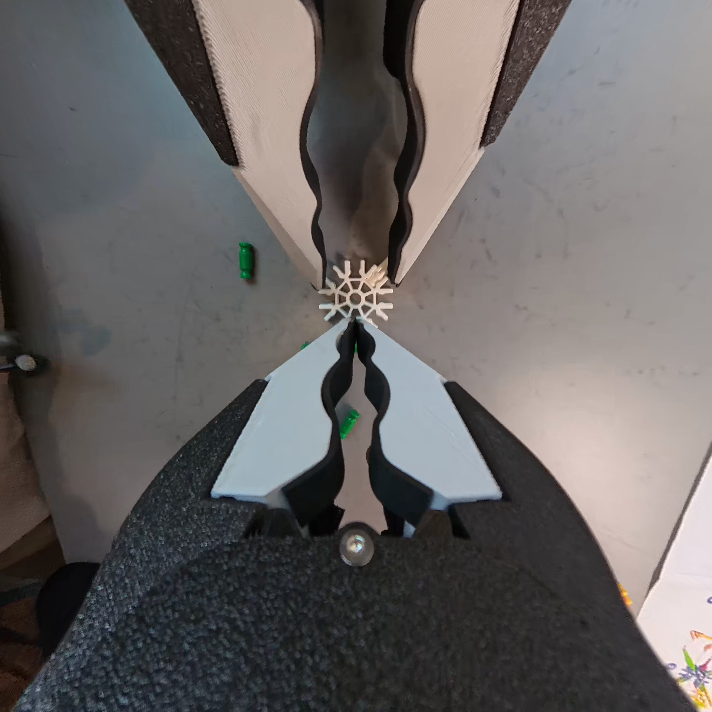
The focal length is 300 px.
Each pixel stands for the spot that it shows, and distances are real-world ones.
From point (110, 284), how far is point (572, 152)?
238mm

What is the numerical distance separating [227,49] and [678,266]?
0.630 feet

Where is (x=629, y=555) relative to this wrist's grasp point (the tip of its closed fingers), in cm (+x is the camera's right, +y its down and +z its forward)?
(16.5, 13.5, 2.8)

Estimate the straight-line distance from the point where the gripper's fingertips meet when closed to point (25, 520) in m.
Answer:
0.263

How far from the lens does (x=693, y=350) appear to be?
0.479ft

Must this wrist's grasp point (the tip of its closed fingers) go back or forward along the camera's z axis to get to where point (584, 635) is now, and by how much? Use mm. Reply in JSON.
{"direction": "back", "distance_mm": 110}

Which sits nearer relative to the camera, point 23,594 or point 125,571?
point 125,571

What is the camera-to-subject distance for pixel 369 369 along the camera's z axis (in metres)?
0.104

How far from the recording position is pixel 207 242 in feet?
0.509

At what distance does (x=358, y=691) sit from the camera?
0.124 feet

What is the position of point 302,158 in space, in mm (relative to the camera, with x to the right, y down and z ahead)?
(-16, -58, 88)

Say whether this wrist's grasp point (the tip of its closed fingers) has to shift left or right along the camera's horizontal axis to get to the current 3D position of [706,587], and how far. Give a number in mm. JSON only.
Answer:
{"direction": "right", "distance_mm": 213}

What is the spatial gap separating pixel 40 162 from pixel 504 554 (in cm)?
25.0

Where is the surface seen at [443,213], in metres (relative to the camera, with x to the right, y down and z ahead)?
(0.033, -0.053, 0.112)

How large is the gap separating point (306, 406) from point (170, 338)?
5.00 inches

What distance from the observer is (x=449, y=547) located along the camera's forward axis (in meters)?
0.052

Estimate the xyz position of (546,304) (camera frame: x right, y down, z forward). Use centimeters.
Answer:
(9.4, -2.6, 14.7)

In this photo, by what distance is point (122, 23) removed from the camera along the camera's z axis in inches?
5.23

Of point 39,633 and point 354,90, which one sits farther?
point 39,633

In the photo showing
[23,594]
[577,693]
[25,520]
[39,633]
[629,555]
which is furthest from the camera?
[23,594]

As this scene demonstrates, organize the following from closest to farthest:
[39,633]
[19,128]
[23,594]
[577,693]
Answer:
[577,693]
[19,128]
[39,633]
[23,594]

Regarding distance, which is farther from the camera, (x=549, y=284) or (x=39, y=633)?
(x=39, y=633)

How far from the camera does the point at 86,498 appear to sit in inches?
8.24

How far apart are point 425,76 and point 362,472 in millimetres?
179

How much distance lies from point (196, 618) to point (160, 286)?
0.542 ft

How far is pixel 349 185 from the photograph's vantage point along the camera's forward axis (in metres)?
0.142

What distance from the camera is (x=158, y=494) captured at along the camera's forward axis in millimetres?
64
